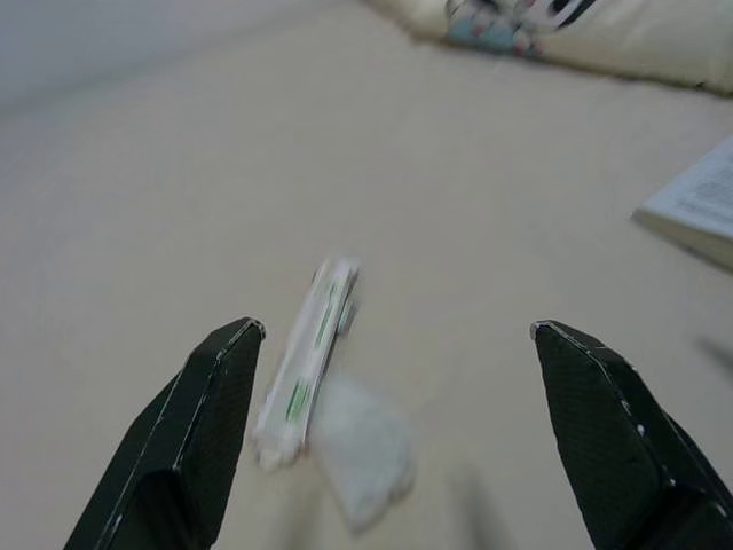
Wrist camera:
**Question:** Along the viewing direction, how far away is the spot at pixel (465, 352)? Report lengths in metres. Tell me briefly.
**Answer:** The spot at pixel (465, 352) lies at roughly 0.291 metres from the camera.

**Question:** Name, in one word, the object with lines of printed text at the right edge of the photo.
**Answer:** Book

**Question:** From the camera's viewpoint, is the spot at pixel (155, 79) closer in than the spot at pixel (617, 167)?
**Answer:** no

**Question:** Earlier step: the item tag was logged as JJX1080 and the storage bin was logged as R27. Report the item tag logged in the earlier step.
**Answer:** The item tag was logged as JJX1080.

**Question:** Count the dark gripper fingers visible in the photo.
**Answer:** There are two dark gripper fingers.

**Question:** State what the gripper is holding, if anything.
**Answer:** The gripper is open and isn't holding anything.

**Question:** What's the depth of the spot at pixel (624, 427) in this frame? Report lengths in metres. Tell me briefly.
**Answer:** From where the picture was taken, the spot at pixel (624, 427) is about 0.074 metres away.

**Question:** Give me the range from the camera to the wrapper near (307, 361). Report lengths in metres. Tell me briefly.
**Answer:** The camera sees the wrapper near (307, 361) at a depth of 0.303 metres.

